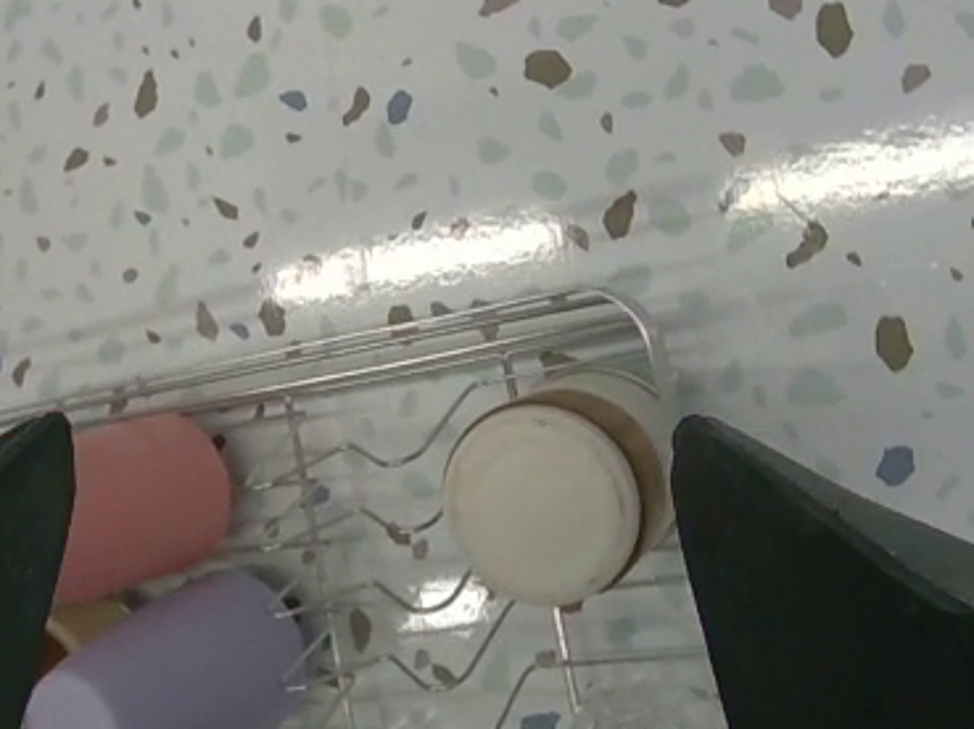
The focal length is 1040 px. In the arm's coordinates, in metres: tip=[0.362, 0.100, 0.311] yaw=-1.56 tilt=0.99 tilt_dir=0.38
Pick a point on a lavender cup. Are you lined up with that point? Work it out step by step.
Lavender cup: at (162, 685)
Spot straight below the gripper: (742, 375)
Gap right in the image ≈ -0.200 m
Gap up in the image ≈ -0.123 m
Image right, in the arm's axes = (cos(yaw), sin(yaw)) = (cos(-1.56), sin(-1.56)) = (0.011, -1.000)
Image up, in the arm's axes = (-sin(yaw), cos(yaw)) = (1.000, 0.011)
Move = gap right · image right + gap up · image up = -0.200 · (0.011, -1.000) + (-0.123) · (1.000, 0.011) = (-0.125, 0.199) m
New position = tip + move = (0.362, 0.100) + (-0.125, 0.199) = (0.237, 0.299) m
Distance to move = √((-0.125)² + 0.199²) = 0.235 m
Lined up (within 0.02 m)? 0.235 ≥ 0.02, so no
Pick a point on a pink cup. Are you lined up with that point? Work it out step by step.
Pink cup: at (138, 500)
Spot straight below the gripper: (742, 375)
Gap right in the image ≈ -0.233 m
Gap up in the image ≈ -0.055 m
Image right, in the arm's axes = (cos(yaw), sin(yaw)) = (cos(-1.56), sin(-1.56)) = (0.011, -1.000)
Image up, in the arm's axes = (-sin(yaw), cos(yaw)) = (1.000, 0.011)
Move = gap right · image right + gap up · image up = -0.233 · (0.011, -1.000) + (-0.055) · (1.000, 0.011) = (-0.058, 0.232) m
New position = tip + move = (0.362, 0.100) + (-0.058, 0.232) = (0.304, 0.332) m
Distance to move = √((-0.058)² + 0.232²) = 0.239 m
Lined up (within 0.02 m)? 0.239 ≥ 0.02, so no
